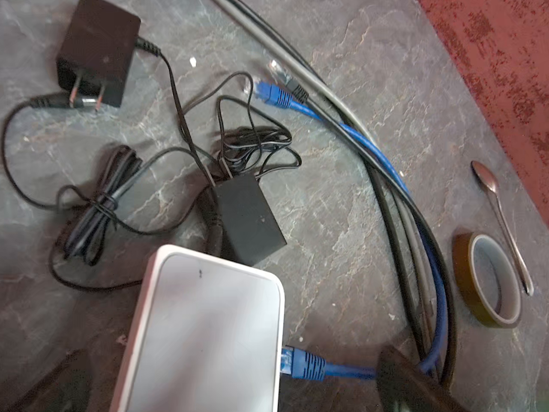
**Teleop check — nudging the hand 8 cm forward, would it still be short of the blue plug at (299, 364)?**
No

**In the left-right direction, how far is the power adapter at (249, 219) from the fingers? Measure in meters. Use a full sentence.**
Measured sideways from the fingers, the position of the power adapter at (249, 219) is 0.011 m right.

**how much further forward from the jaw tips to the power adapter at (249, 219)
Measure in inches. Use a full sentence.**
Measured along the approach axis, the fingertips are short of the power adapter at (249, 219) by 3.4 in.

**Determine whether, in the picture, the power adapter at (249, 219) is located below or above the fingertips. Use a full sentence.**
In the picture, the power adapter at (249, 219) is above the fingertips.

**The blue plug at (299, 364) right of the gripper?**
Yes

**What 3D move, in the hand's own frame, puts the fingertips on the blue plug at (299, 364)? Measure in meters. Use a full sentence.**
In the end effector's own frame, reaching the blue plug at (299, 364) takes a move of 0.035 m right, 0.051 m down and 0.037 m forward.

